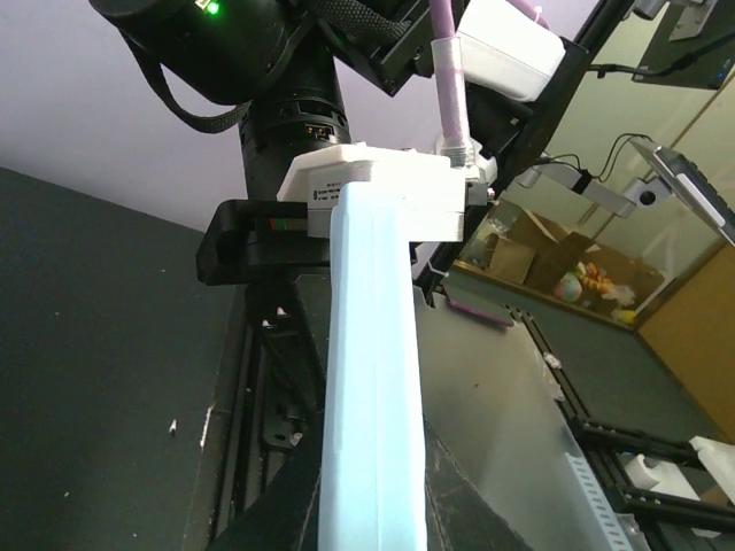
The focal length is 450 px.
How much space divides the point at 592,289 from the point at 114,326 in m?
3.675

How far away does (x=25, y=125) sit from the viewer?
0.623 meters

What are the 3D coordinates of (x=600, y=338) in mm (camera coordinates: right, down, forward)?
(1747, 447, 3385)

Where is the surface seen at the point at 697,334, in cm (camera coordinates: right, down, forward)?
(244.9, 41.5, 331.8)

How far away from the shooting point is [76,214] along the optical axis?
58.4 centimetres

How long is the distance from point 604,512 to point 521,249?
109.97 inches

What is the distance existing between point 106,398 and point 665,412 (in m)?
3.392

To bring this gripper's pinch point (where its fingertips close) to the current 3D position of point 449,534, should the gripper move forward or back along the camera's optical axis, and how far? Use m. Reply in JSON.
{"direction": "back", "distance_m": 0.033}

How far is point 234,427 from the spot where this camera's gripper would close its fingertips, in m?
0.399

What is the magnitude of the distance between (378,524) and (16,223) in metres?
0.626

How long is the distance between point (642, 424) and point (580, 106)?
1902 mm

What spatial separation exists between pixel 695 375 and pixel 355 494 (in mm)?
4041

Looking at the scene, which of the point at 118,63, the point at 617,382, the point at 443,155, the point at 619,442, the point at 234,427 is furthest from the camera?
the point at 617,382

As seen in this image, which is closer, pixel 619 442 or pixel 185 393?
pixel 185 393

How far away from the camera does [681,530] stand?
0.638 metres

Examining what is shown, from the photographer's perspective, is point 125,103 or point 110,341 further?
point 125,103

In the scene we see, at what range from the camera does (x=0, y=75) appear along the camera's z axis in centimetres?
58.4

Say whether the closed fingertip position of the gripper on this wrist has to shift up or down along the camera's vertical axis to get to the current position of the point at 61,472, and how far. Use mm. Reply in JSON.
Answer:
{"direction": "down", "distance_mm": 119}

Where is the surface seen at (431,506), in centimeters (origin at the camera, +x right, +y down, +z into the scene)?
(1.0, 3.6, 7.0)

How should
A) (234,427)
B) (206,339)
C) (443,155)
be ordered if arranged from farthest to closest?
(206,339) → (234,427) → (443,155)

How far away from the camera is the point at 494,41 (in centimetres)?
30.1

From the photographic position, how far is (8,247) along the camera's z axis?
1.617 ft

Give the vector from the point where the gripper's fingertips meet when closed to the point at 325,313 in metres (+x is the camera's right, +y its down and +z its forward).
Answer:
(-0.018, -0.019, 0.082)

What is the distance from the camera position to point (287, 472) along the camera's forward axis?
0.221 ft

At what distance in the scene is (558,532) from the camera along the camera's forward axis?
53.7 cm

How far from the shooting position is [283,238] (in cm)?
17.3

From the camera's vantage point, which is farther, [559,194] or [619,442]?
[559,194]
